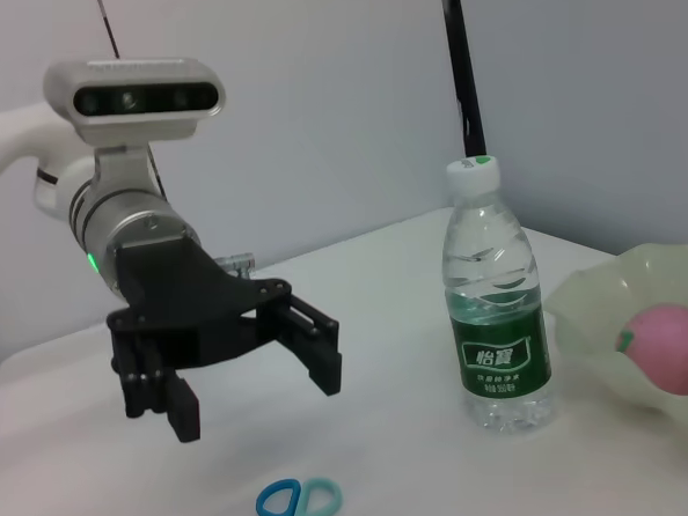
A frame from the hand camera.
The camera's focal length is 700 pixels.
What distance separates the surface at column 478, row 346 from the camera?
43.8 cm.
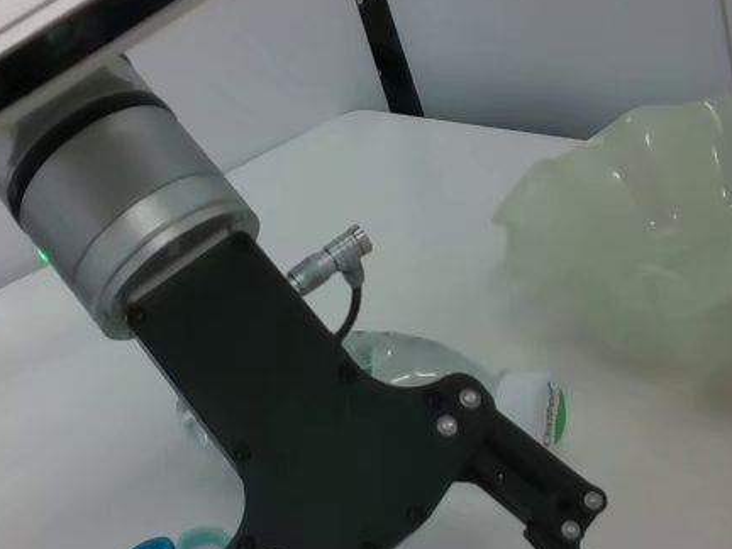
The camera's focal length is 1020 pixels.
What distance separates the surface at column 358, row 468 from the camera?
24.0 cm.
